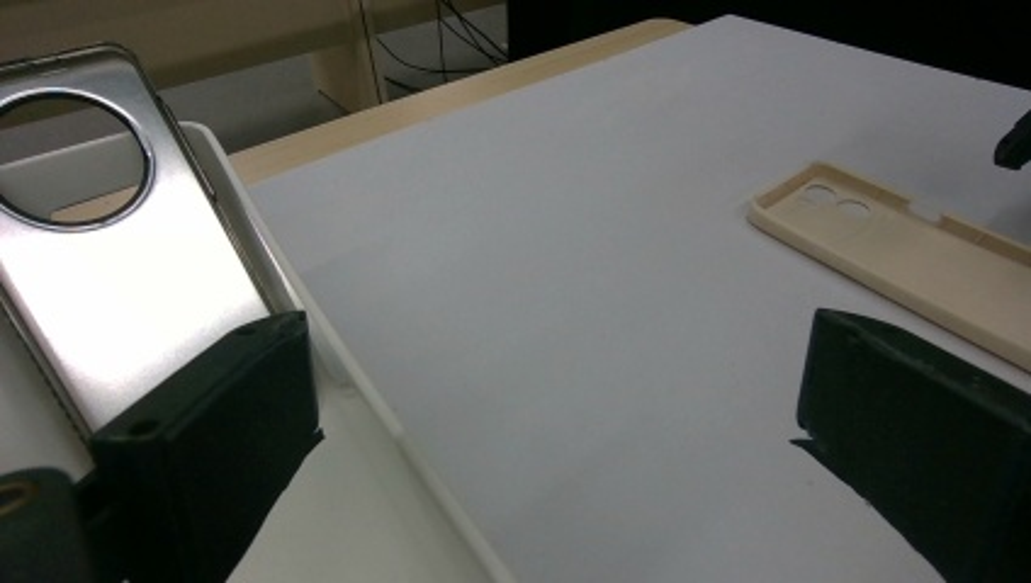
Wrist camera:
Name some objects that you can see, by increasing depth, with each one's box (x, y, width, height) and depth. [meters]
white plastic tray: [0, 124, 511, 459]; 0.197 m
silver phone case: [0, 44, 270, 391]; 0.203 m
beige phone case: [749, 163, 282, 209]; 0.276 m

